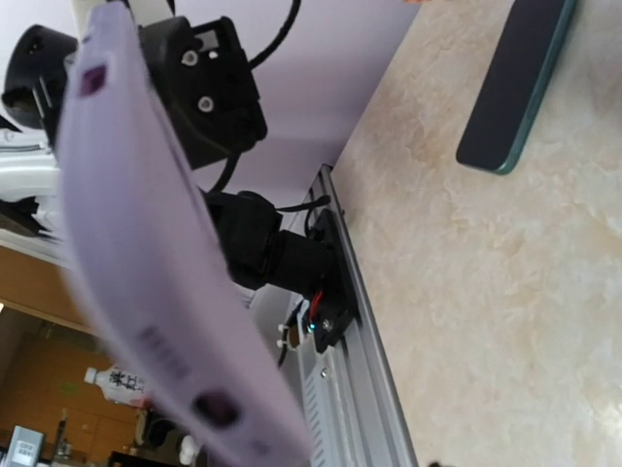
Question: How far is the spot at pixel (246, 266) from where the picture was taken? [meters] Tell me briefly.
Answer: The spot at pixel (246, 266) sits 0.482 m from the camera.

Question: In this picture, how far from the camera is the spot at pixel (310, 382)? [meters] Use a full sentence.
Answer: The spot at pixel (310, 382) has a depth from the camera of 0.496 m.

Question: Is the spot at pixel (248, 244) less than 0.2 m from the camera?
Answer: no

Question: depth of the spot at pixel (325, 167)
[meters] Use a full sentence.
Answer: From the lens, the spot at pixel (325, 167) is about 0.710 m away.

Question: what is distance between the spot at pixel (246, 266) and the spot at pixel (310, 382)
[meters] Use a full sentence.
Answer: The vector from the spot at pixel (246, 266) to the spot at pixel (310, 382) has a length of 0.137 m.

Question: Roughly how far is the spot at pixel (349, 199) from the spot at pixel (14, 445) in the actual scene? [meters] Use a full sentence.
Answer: The Euclidean distance from the spot at pixel (349, 199) to the spot at pixel (14, 445) measures 3.491 m.

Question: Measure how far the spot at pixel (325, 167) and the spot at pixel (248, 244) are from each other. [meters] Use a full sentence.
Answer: The spot at pixel (325, 167) and the spot at pixel (248, 244) are 0.266 m apart.

